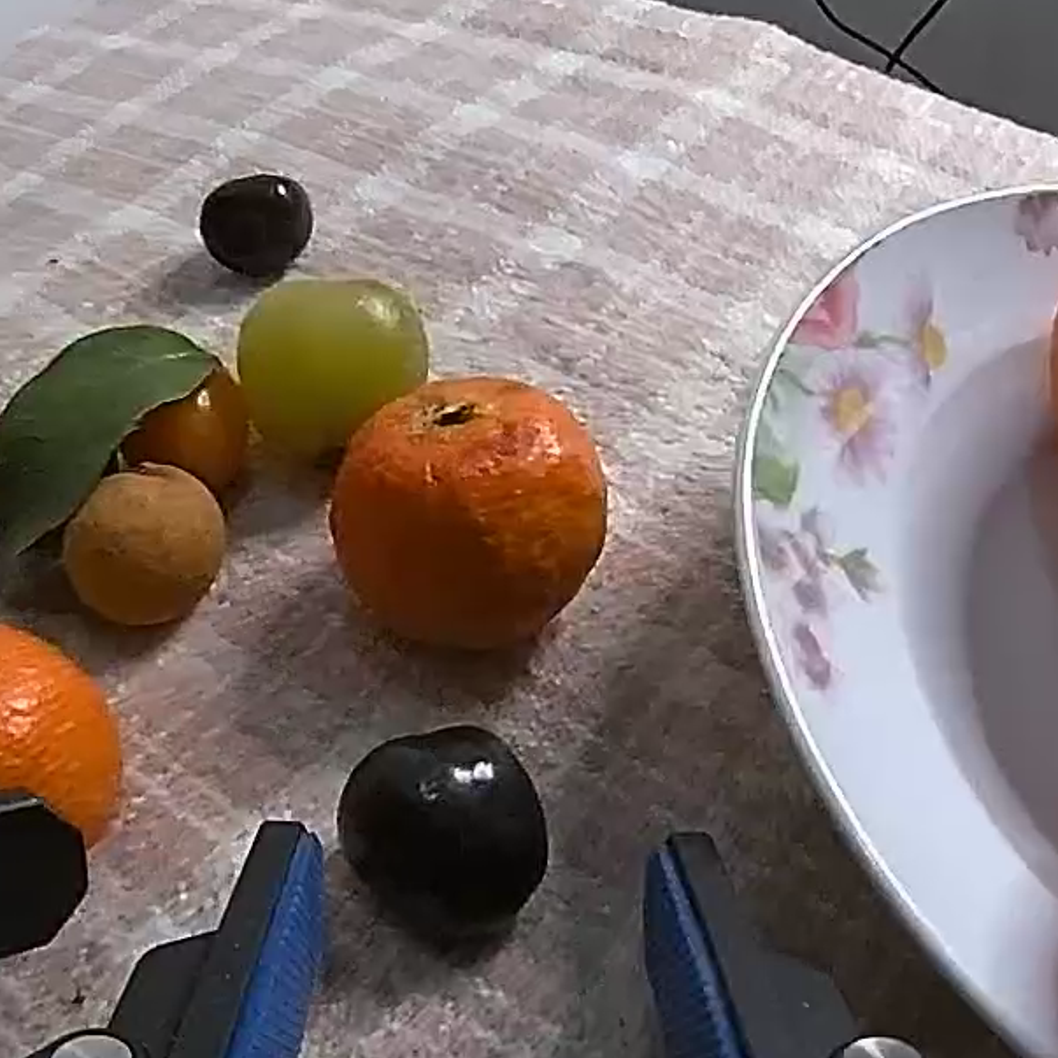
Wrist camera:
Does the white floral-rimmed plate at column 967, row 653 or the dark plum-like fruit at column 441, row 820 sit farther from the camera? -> the white floral-rimmed plate
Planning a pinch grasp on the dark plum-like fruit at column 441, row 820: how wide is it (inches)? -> 1 inch
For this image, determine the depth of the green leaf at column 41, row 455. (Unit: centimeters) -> 16 centimeters
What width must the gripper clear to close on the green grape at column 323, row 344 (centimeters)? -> 3 centimeters
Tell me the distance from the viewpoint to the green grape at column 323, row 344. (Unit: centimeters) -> 17 centimeters
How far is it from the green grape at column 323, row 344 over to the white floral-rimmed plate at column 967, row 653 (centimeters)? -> 11 centimeters
